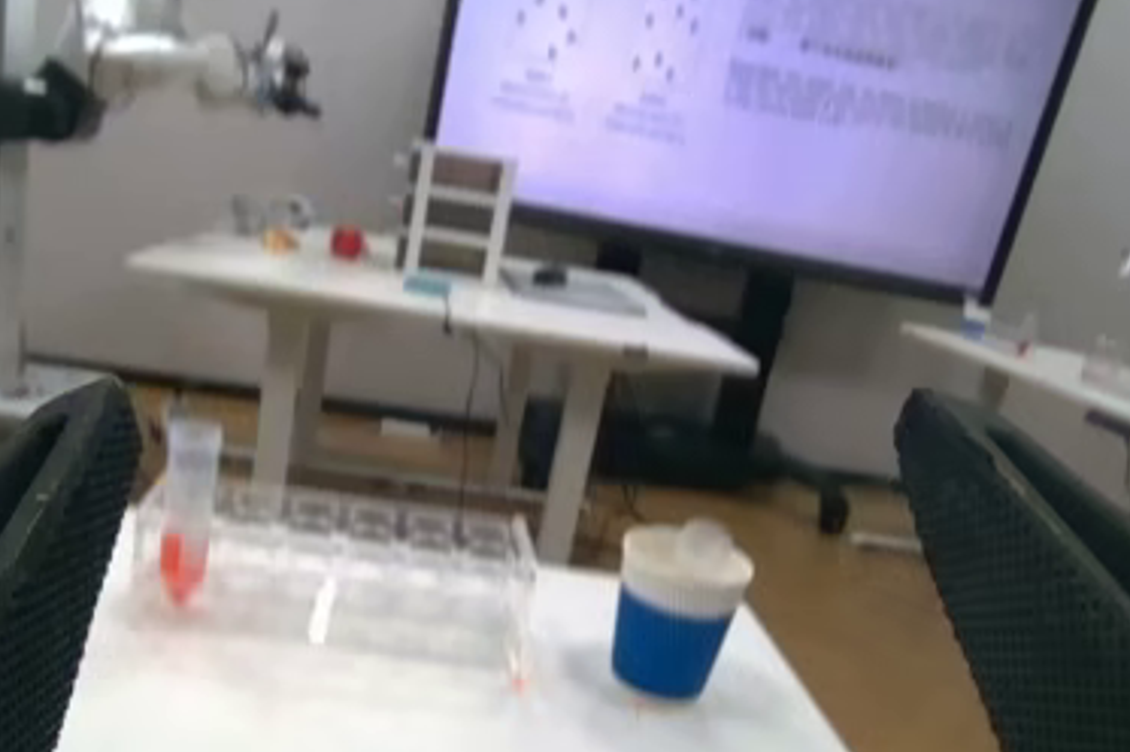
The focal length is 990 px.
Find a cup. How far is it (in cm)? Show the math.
Pixel: (683, 568)
Opposite edges: (673, 699), (693, 521)
Apparent size = √((693 - 673)² + (699 - 521)²) = 179 px
Real size ≈ 11.0 cm
Distance = focal length × real size / apparent size = 990 × 11.0 / 179 = 60.8 cm
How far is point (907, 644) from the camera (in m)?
2.481
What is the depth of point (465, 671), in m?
0.604
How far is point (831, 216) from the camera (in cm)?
311.7
